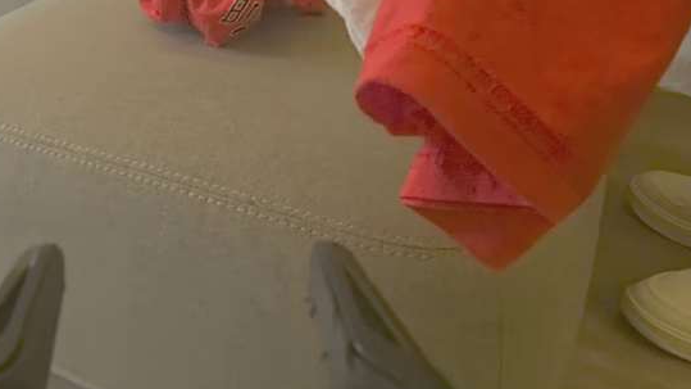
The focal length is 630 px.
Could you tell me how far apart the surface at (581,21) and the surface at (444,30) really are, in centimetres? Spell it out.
Four centimetres.

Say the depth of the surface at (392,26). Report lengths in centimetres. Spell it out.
Seventeen centimetres.

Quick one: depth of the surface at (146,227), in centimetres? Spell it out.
Thirty-eight centimetres.

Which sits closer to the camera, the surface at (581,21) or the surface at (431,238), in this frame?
The surface at (581,21).

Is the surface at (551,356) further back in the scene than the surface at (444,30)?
Yes.

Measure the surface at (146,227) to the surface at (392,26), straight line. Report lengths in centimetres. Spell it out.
Twenty-six centimetres.

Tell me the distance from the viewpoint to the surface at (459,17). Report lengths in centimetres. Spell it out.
Sixteen centimetres.

